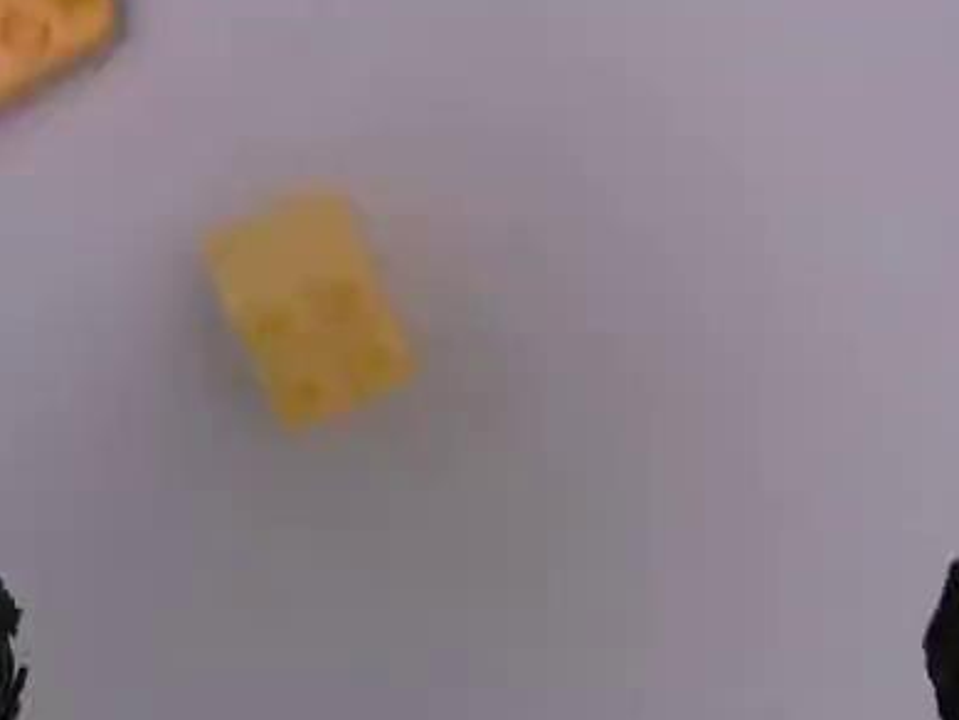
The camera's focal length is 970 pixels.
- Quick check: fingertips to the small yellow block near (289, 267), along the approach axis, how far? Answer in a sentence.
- The approach-axis offset between the TCP and the small yellow block near (289, 267) is 12.0 centimeters.
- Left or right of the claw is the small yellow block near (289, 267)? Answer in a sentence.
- Relative to my fingers, the small yellow block near (289, 267) is on my left.
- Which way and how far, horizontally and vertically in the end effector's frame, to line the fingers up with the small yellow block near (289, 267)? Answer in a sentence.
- The alignment correction needed for the small yellow block near (289, 267) in the end effector's frame is 4.1 centimeters to the left and 2.0 centimeters down.
